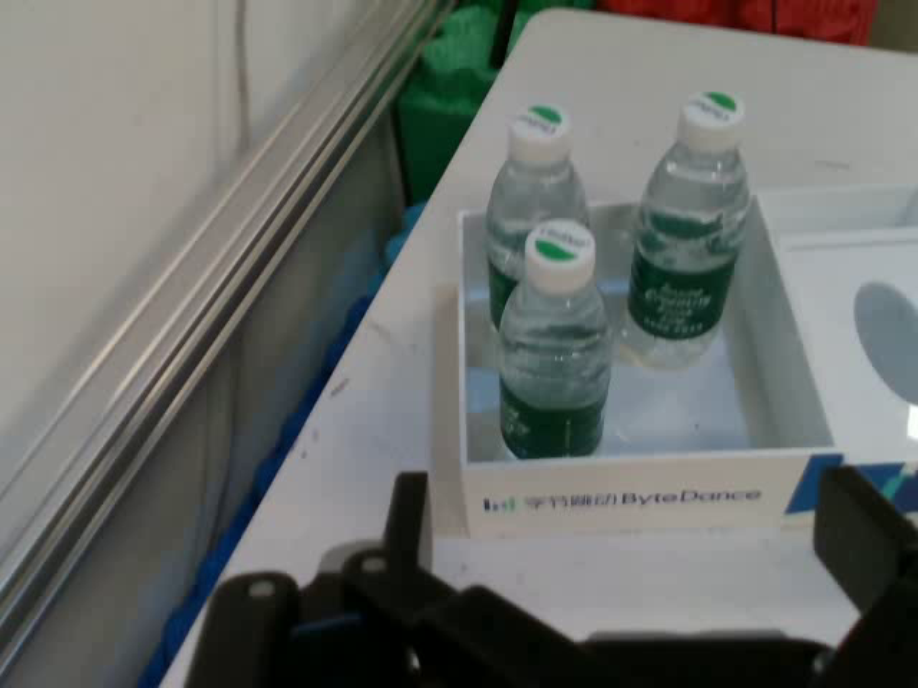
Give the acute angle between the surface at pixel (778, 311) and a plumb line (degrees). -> 3
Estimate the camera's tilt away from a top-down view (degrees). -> 40
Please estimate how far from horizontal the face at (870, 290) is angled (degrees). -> 5
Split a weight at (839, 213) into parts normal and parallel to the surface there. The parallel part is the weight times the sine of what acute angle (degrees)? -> 83
